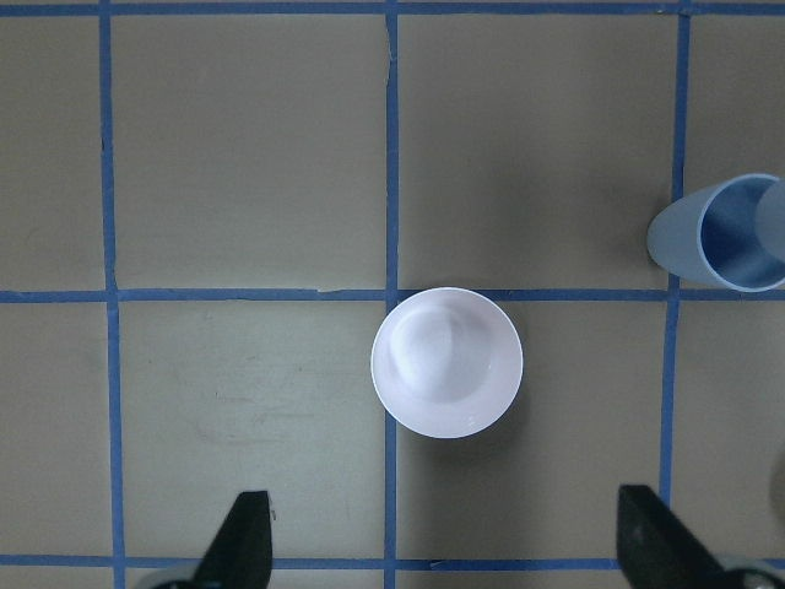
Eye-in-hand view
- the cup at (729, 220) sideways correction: Right by 0.248 meters
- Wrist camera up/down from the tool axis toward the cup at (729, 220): Up
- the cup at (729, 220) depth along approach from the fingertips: 0.301 meters
